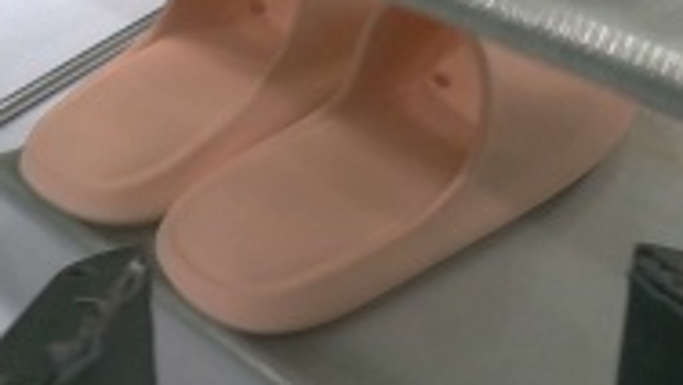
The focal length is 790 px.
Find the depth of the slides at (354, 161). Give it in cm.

Around 34.1 cm.

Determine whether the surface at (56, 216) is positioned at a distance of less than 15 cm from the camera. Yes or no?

No.

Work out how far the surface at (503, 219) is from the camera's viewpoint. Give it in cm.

Around 33.8 cm.

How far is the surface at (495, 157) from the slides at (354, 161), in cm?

Around 6.0 cm.

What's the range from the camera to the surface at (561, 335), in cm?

Around 31.2 cm.

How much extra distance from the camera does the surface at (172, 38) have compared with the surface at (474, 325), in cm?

Around 9.7 cm.

